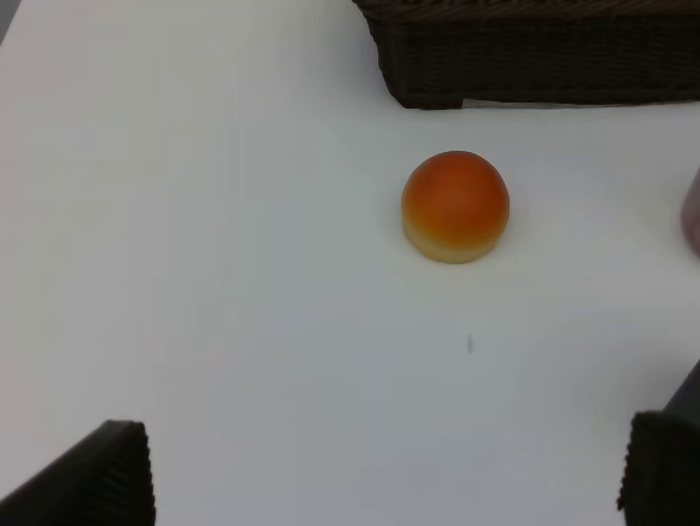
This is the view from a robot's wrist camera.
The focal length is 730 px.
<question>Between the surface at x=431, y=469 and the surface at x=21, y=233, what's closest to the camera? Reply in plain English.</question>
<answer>The surface at x=431, y=469 is the nearer one.</answer>
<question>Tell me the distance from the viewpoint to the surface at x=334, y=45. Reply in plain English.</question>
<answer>The surface at x=334, y=45 sits about 22.5 inches away.</answer>
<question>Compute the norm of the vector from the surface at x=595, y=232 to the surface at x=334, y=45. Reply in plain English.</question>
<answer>9.8 inches</answer>
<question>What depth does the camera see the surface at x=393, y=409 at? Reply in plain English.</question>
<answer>15.6 inches.</answer>
